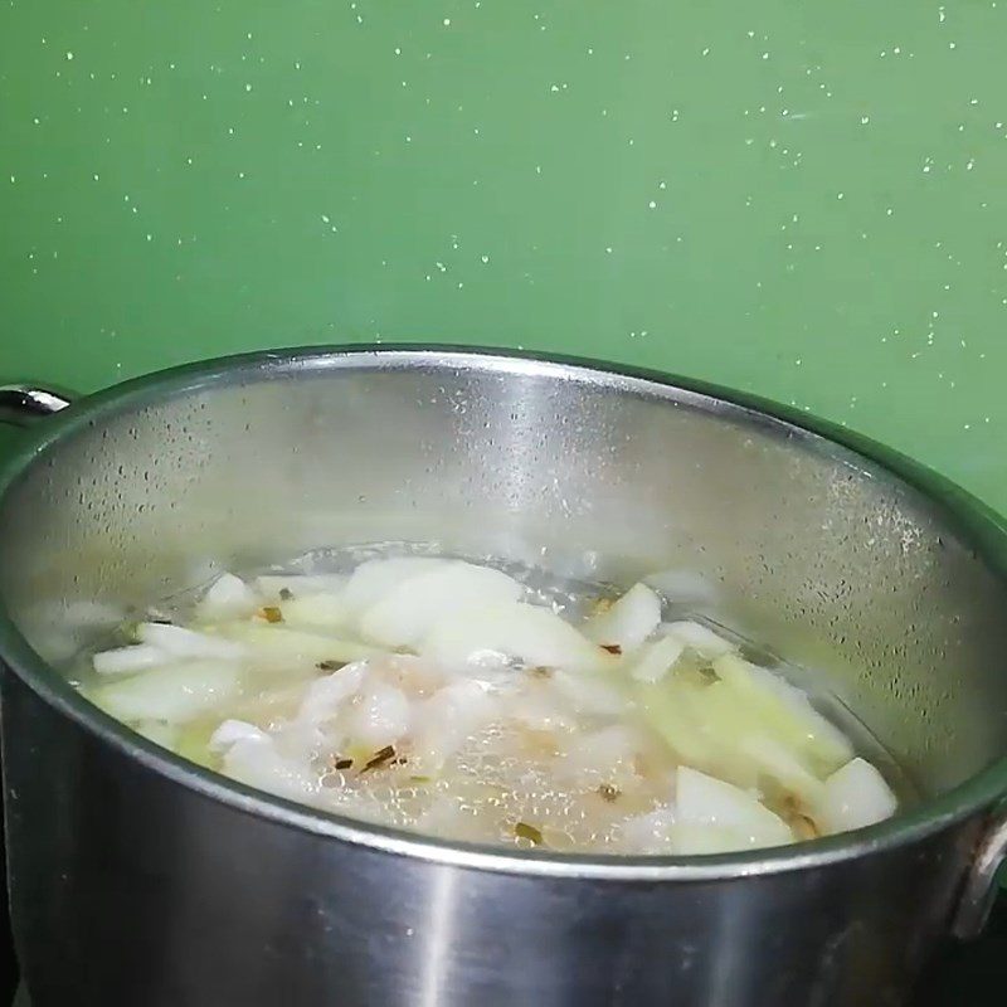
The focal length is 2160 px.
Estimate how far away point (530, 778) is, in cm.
45.0
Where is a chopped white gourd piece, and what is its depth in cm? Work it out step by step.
Pixel: (512, 640)
Edge pixels: (429, 632), (611, 655)
Apparent size = √((611 − 429)² + (655 − 632)²) = 183 px
True size ≈ 4.2 cm
Depth = focal length × true size ÷ apparent size = 2160 × 4.2 ÷ 183 = 49.6 cm
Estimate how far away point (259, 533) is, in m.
0.515
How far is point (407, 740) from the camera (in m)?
0.455
